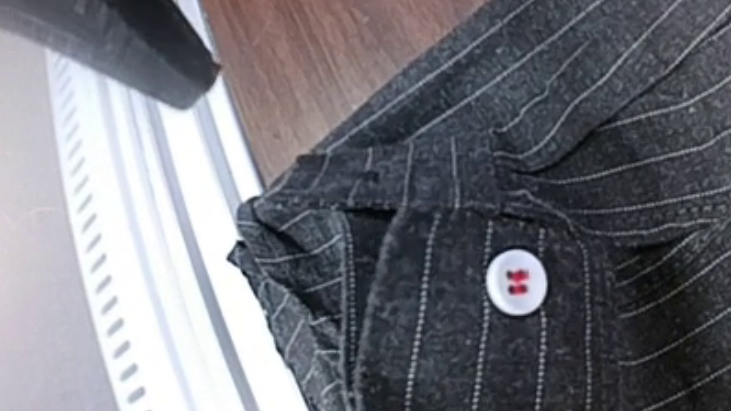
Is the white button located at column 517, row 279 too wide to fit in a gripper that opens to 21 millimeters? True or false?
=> False
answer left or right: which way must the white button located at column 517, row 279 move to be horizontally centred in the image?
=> left
